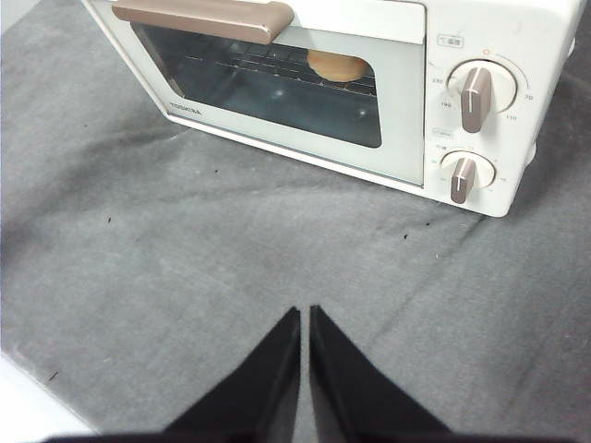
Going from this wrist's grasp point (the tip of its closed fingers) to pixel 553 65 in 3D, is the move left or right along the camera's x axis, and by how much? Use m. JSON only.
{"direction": "right", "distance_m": 0.119}

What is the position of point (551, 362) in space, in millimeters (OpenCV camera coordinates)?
(173, 99, 291)

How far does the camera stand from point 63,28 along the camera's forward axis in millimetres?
706

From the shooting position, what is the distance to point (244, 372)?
0.277ft

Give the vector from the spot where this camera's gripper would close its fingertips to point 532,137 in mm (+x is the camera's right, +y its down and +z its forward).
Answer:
(133, -78, 122)

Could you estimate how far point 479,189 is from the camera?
30.6cm

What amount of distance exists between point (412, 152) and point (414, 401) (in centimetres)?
26.2

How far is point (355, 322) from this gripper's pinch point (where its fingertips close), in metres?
0.22

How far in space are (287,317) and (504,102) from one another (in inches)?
7.35

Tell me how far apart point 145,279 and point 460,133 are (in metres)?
0.31

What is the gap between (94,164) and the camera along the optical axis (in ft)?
1.66

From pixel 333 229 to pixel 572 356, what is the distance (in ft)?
0.67

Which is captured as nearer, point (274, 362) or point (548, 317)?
point (274, 362)

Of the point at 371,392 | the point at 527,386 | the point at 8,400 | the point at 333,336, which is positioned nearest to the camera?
the point at 371,392

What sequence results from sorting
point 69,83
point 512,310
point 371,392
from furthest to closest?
point 69,83, point 512,310, point 371,392

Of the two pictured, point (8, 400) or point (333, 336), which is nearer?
point (333, 336)

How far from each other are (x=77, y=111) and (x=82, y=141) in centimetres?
6.6

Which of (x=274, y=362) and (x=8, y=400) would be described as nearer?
(x=274, y=362)

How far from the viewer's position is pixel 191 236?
1.372 ft

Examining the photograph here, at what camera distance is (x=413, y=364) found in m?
0.31

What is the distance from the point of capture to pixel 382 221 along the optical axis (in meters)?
0.38

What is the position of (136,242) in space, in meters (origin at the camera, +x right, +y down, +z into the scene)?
(-0.172, 0.023, 0.431)

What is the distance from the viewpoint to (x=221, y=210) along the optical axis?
1.398 ft

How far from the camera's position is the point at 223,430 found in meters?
0.07

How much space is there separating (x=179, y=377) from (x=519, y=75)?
323 millimetres

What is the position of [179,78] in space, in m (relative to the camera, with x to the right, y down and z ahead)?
(-0.127, -0.146, 0.431)

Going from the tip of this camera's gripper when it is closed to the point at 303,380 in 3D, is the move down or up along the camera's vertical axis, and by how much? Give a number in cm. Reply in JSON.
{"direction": "down", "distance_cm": 9.5}
